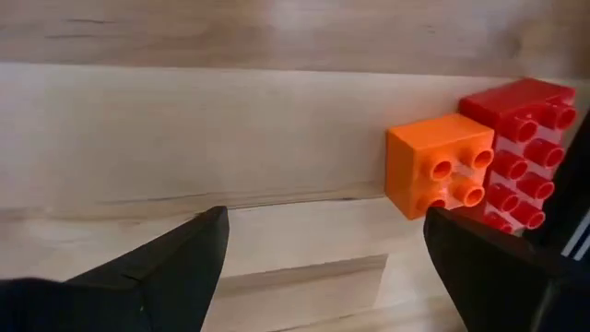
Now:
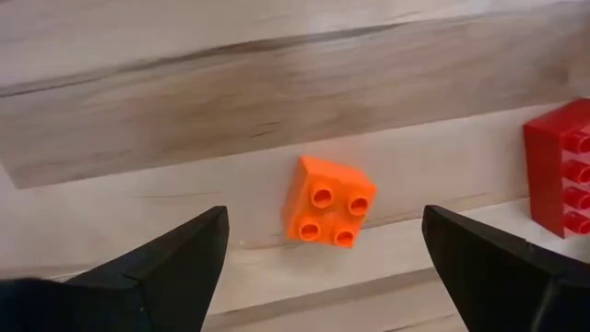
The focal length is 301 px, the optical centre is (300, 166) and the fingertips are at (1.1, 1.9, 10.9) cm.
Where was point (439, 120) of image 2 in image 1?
[358, 71]
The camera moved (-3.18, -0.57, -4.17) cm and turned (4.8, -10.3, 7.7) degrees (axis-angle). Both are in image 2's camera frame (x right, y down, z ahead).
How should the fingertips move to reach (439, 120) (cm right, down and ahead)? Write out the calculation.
Match in image 1: (358, 71)
Lens distortion: small
Corrected for the turn = (358, 71) rotated by (-4.8, 10.3, -7.7) degrees = (402, 84)
Disparity in x = 402 - 439 = -37 px
Pixels from centre = 402 - 300 = 102 px
Depth = (focal length * move right - pixels from centre * move ahead) / disparity = (301 * (-3.18) - 102 * (-4.17)) / (-37) = (-957.18 - (-425.34)) / (-37) = -531.84 / (-37) = 14.4 cm
Right of the camera = (x - centre x) * depth / focal length = (439 - 300) * 14.4 / 301 = 6.6 cm
Down from the camera = (y - centre y) * depth / focal length = (120 - 166) * 14.4 / 301 = -2.2 cm
Offset = (right, down, depth) - fingertips = (6.6, -2.2, 14.4) - (1.1, 1.9, 10.9) = (5.5, -4.1, 3.5) cm
Between the fingers? no
